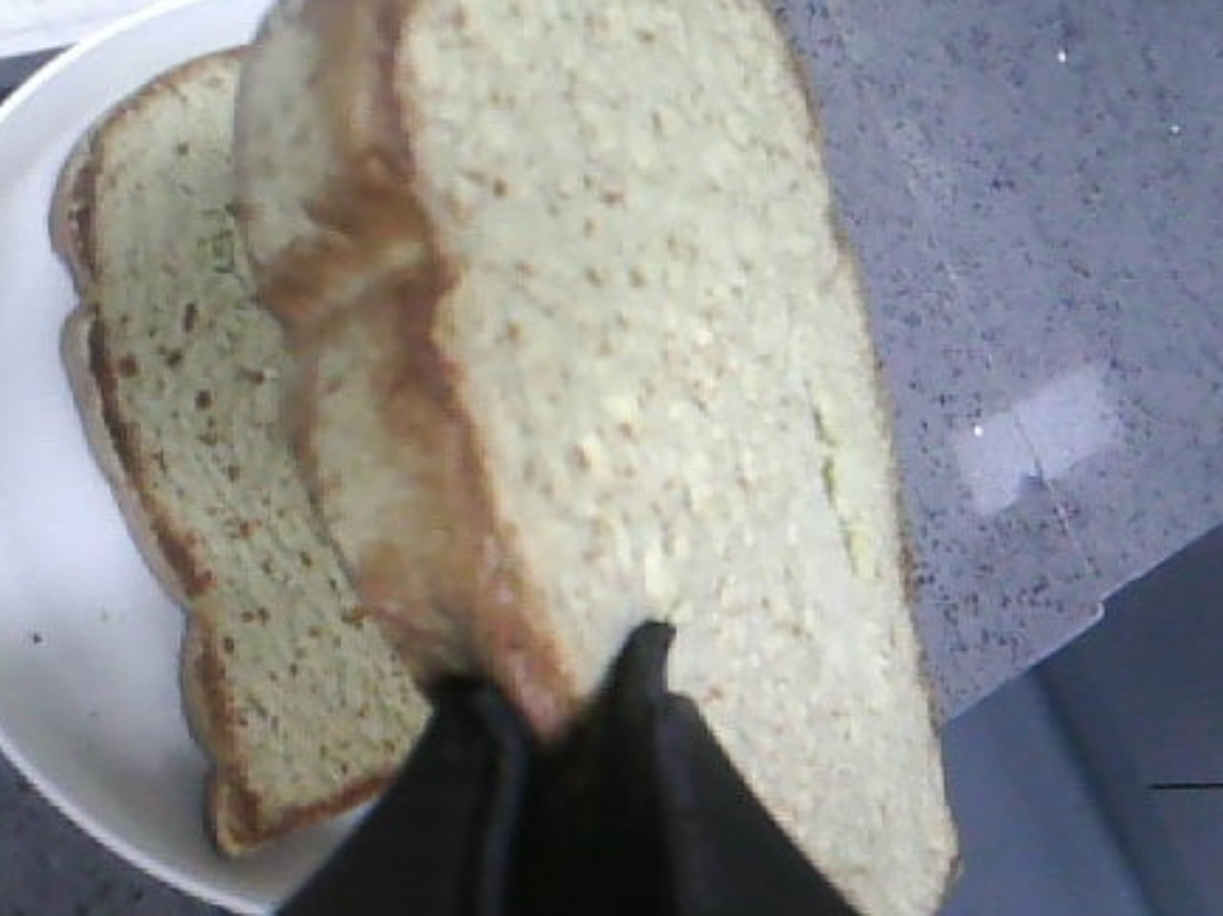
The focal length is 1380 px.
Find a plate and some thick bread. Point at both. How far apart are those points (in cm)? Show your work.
Plate: at (49, 618), depth ~ 24.1 cm
Thick bread: at (305, 706), depth ~ 23.6 cm
Gap across the image ~ 4.8 cm
Depth gap = 24.1 - 23.6 = 0.5 cm
Straight-line distance = sqrt(gap across the image**2 + depth gap**2) = sqrt(4.8**2 + 0.5**2) = 4.8 cm
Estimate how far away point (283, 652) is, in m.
0.236
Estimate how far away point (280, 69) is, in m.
0.118
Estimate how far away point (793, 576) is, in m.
0.160
